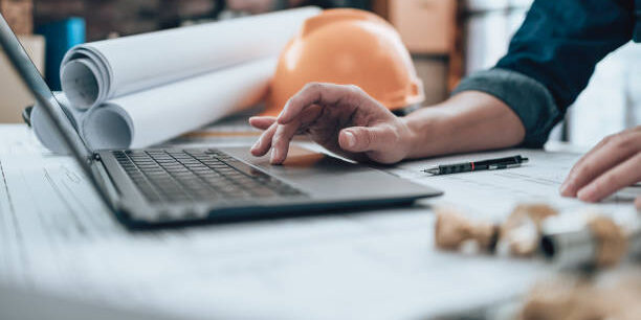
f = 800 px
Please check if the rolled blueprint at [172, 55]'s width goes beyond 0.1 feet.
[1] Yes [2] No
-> 1
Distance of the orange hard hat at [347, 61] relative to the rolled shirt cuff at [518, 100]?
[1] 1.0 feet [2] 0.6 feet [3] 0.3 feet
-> 1
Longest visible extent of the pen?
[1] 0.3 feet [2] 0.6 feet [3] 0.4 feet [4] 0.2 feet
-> 3
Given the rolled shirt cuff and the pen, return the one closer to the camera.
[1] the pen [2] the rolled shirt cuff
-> 1
